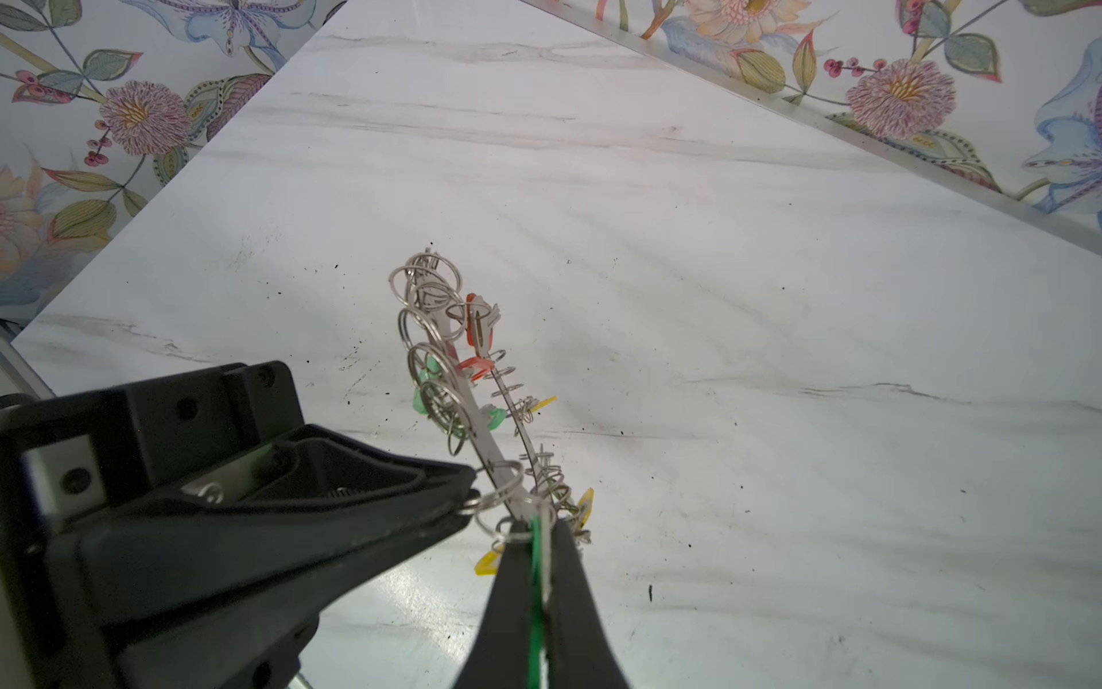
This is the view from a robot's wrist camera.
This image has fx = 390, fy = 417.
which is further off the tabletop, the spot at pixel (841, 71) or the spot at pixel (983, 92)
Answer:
the spot at pixel (983, 92)
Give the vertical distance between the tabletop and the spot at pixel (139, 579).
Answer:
28.7 cm
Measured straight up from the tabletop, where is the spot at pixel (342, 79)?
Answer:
0.0 cm
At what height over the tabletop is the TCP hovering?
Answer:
27.1 cm
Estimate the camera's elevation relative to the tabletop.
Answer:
37.6 cm
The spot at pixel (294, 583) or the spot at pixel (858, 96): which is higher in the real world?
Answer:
the spot at pixel (294, 583)
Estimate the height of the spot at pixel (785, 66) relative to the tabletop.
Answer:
1.6 cm
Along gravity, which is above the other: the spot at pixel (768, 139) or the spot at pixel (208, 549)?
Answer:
the spot at pixel (208, 549)
